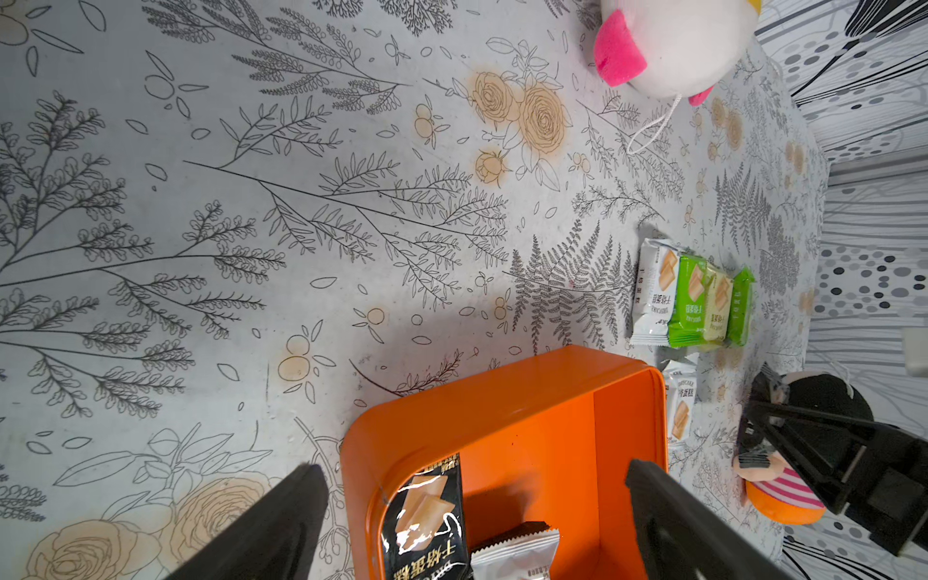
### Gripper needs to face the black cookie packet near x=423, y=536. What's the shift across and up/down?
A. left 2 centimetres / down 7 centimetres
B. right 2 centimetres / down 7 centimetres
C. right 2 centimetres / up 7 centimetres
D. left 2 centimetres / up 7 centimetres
A. left 2 centimetres / down 7 centimetres

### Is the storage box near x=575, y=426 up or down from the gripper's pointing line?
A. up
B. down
B. down

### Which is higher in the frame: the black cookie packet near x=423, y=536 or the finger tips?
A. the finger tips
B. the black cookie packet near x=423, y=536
A. the finger tips

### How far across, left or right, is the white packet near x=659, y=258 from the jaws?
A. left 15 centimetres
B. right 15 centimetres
B. right 15 centimetres

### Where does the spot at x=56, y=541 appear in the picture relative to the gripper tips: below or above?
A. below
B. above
A. below

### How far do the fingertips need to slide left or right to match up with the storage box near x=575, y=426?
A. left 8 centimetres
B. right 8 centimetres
B. right 8 centimetres

